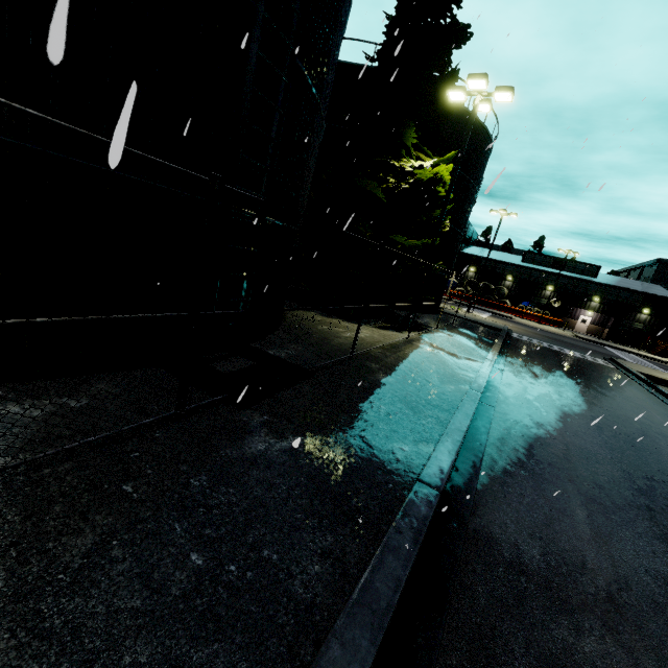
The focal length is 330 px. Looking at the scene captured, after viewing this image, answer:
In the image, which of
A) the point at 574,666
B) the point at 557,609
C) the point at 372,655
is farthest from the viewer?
the point at 557,609

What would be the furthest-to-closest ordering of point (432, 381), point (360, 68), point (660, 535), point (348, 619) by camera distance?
point (360, 68)
point (432, 381)
point (660, 535)
point (348, 619)

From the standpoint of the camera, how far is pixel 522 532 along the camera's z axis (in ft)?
14.0

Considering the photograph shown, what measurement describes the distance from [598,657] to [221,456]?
163 inches

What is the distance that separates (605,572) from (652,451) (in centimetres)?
656

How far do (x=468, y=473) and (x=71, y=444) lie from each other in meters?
5.24

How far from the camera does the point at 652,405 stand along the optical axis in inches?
541

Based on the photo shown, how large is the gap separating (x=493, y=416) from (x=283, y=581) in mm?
6301

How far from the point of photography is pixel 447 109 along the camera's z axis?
14297 mm

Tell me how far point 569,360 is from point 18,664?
24283 millimetres

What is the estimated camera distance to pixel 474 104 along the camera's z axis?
13328mm

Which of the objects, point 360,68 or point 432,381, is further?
point 360,68

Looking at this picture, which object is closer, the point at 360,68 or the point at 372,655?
the point at 372,655

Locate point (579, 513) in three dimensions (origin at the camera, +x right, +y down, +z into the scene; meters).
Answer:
(3.69, 2.68, 5.01)

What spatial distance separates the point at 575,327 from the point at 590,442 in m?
55.4

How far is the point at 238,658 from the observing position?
2463 mm

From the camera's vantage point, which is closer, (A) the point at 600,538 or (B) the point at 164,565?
(B) the point at 164,565

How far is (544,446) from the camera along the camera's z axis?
704cm

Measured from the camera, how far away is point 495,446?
254 inches

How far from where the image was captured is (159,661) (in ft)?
7.52

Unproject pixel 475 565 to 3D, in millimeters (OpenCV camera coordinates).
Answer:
(1516, 2478, 3580)

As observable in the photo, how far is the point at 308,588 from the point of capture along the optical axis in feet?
10.1

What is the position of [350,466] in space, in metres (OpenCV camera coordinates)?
(0.24, 1.94, 4.91)
